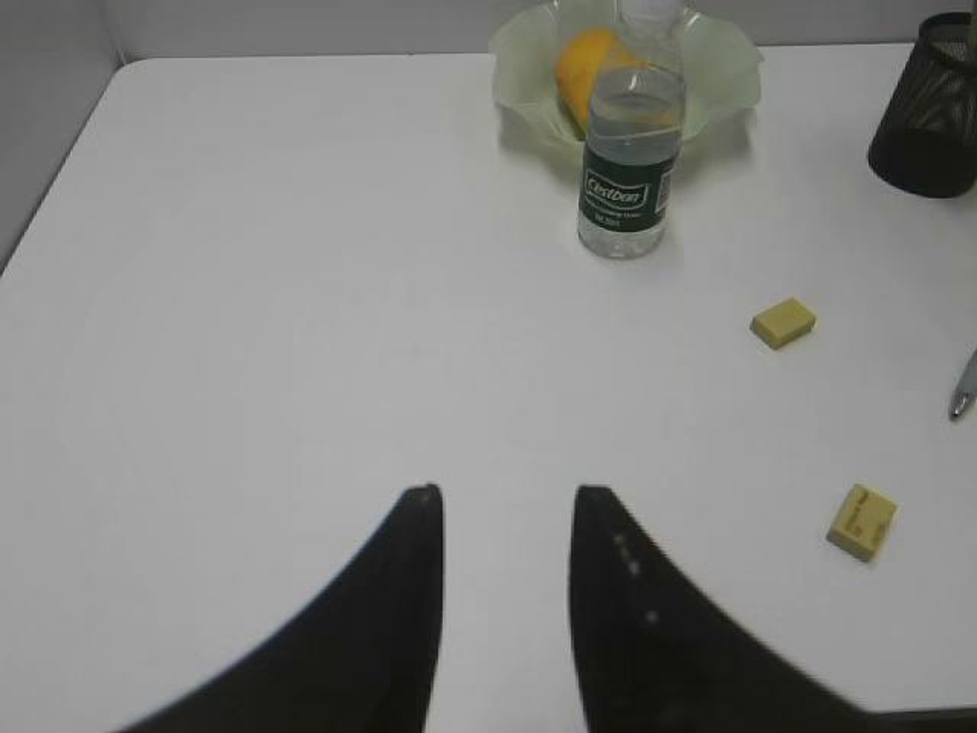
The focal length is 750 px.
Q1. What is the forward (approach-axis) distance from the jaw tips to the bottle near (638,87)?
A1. 34.8 cm

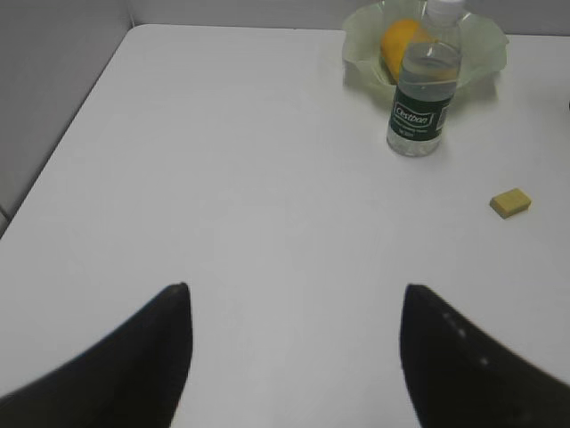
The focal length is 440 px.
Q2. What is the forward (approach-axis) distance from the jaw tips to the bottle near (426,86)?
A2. 34.0 cm

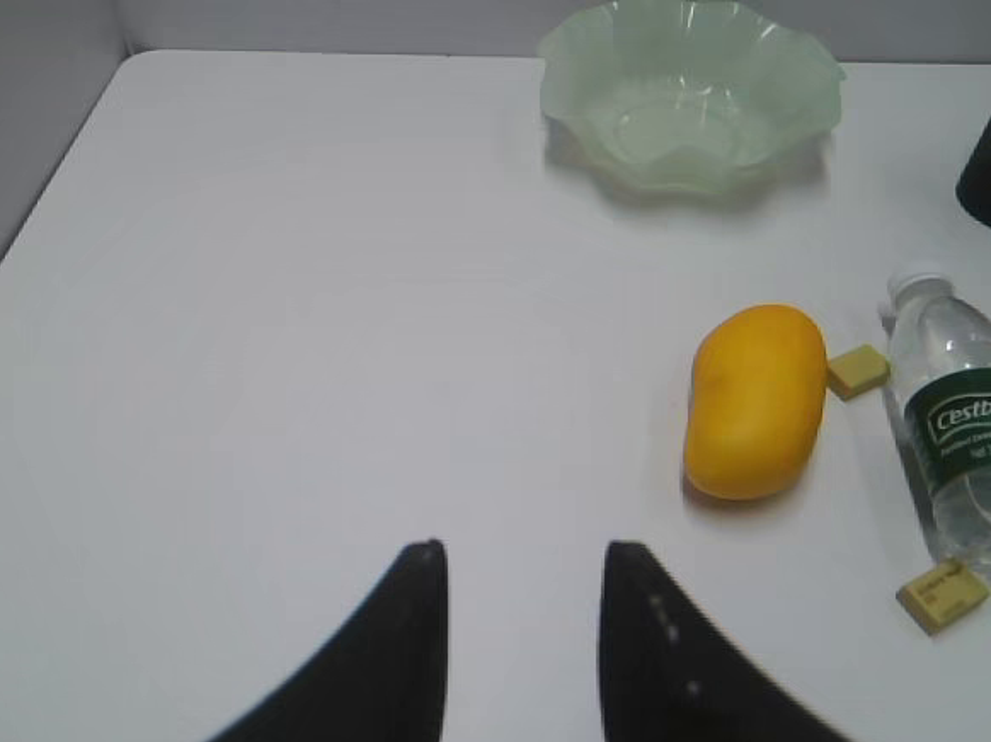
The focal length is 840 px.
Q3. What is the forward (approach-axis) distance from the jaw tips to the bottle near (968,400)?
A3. 25.5 cm

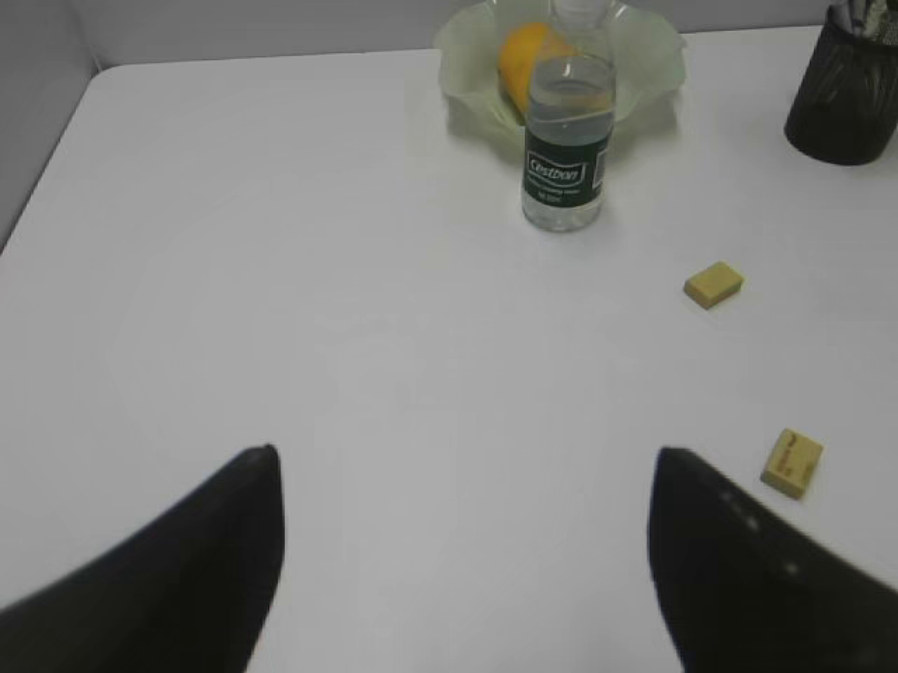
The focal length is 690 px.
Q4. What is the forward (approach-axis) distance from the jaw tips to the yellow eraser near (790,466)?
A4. 21.1 cm

